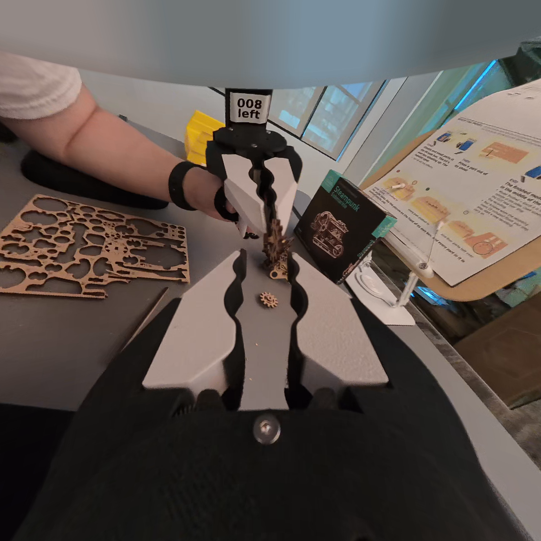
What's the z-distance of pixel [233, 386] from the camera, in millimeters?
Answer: 225 mm
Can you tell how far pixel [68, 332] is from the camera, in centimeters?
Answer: 19.5 cm
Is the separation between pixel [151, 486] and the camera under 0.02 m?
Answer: no
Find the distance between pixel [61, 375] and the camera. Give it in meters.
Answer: 0.173 m
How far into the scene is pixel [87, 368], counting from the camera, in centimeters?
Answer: 18.3 cm
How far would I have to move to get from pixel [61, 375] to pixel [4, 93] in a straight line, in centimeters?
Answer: 29.9 cm
